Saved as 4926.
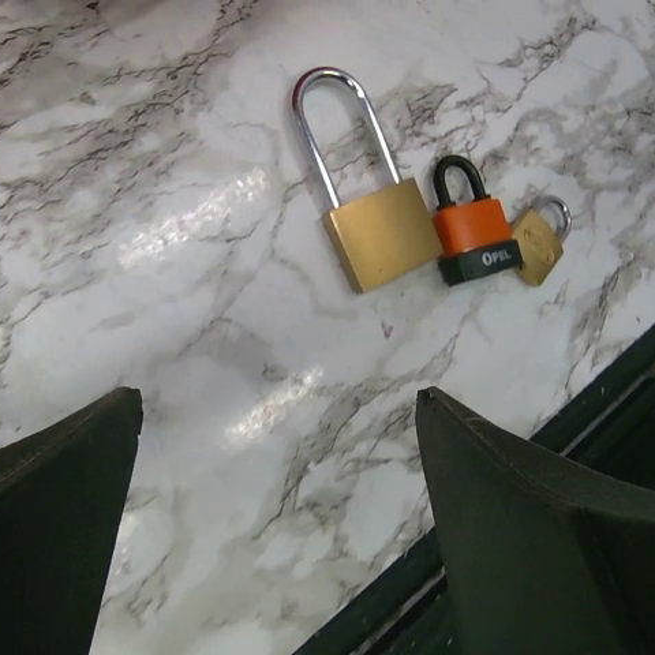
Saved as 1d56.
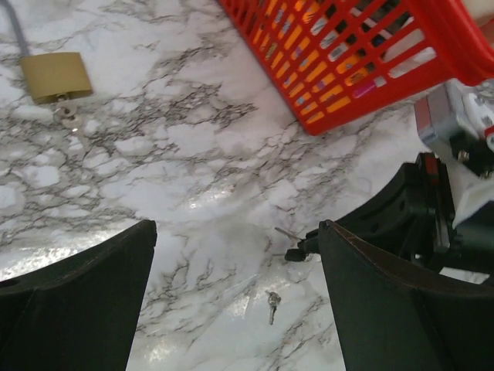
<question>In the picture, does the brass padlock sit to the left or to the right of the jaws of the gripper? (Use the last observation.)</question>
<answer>left</answer>
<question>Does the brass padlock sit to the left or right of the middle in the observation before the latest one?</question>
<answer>right</answer>
